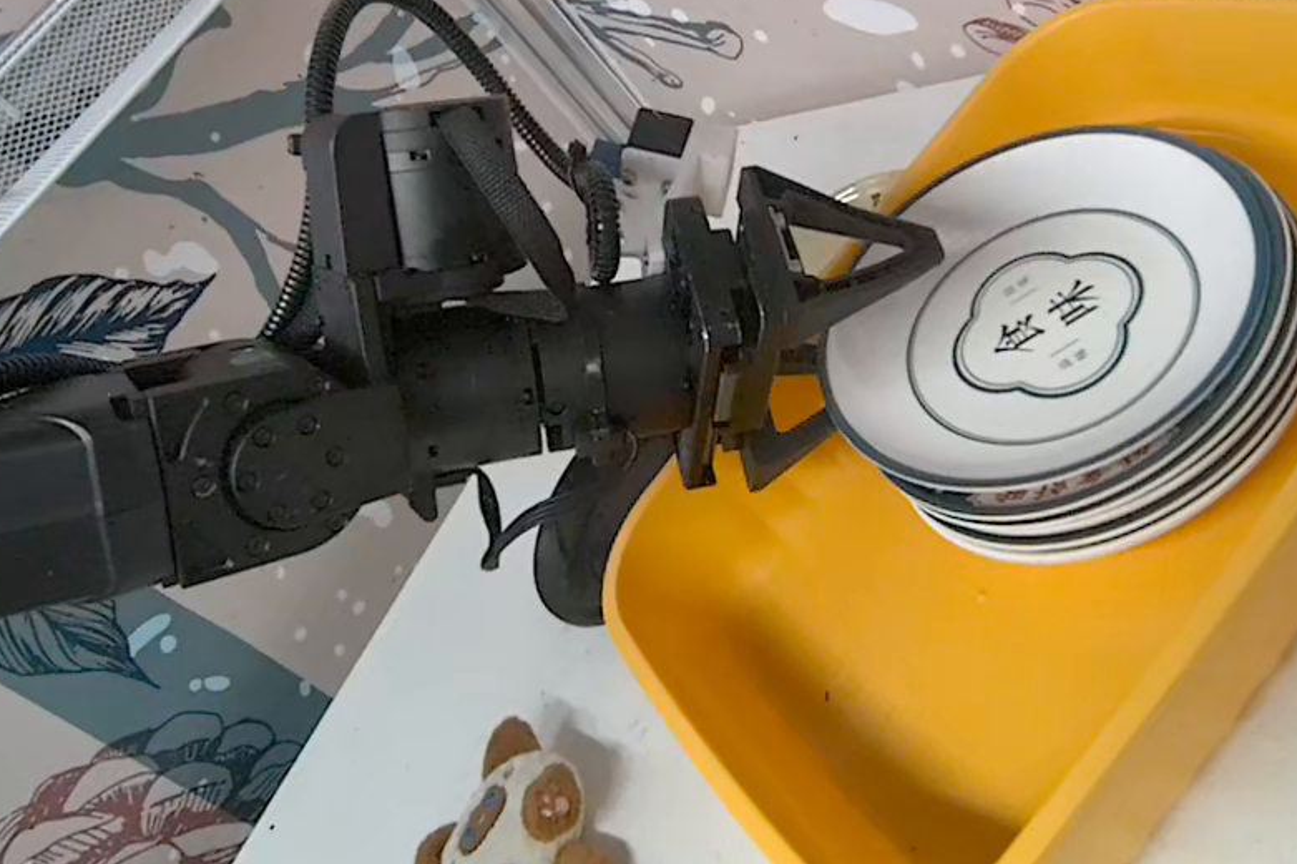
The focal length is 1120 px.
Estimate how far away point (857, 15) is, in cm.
72.1
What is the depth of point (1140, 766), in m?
0.313
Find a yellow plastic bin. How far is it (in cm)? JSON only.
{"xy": [945, 718], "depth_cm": 41.8}
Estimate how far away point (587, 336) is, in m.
0.399
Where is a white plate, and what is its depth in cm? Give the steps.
Location: (1068, 338)
Edge pixels: (823, 369), (1264, 247)
Span in the image = sqrt((1264 - 823)**2 + (369 - 247)**2) = 458 px
Actual span ~ 18.0 cm
Depth = focal length * actual span / span in the image = 1120 * 18.0 / 458 = 44.0 cm
